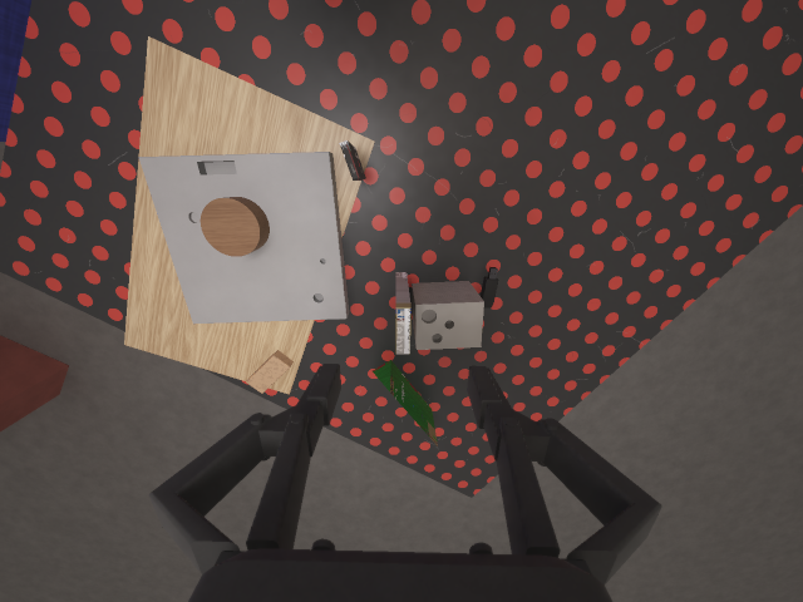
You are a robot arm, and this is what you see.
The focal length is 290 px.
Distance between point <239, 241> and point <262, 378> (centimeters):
17.6
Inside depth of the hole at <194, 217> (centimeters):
0.4
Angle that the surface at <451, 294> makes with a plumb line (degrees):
0
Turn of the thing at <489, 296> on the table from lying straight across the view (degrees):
85
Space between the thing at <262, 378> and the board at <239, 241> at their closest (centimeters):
4.7
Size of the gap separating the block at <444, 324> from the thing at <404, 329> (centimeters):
0.6
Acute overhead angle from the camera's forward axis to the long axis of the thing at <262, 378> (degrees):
49
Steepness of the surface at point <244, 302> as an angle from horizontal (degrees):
0
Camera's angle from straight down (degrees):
22
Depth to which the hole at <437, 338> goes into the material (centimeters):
0.8
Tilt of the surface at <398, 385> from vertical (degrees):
0
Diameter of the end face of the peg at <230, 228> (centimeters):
5.3
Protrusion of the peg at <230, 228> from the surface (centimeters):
2.2
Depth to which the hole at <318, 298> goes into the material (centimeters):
0.8
